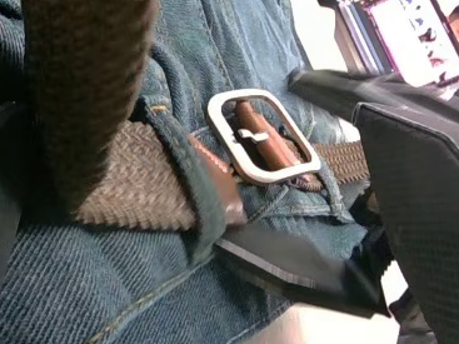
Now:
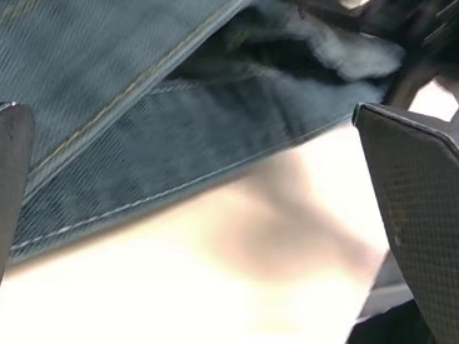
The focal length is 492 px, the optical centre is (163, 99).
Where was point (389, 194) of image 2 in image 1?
on the gripper
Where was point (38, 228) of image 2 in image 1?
out of view
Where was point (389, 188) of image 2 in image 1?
on the gripper
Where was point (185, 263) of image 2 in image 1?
out of view
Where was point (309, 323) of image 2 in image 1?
out of view
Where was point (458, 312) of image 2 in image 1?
on the gripper
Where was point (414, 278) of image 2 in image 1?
on the gripper
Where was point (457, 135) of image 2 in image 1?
on the gripper
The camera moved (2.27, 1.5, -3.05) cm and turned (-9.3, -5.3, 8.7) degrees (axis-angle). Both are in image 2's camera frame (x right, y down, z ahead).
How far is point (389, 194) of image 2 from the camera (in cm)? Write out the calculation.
In image 1: it moves with the camera, so can't triangulate
Estimated depth ≈ 8.9 cm
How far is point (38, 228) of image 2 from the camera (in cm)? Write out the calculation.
In image 1: out of view, so can't triangulate
Estimated depth ≈ 13.1 cm
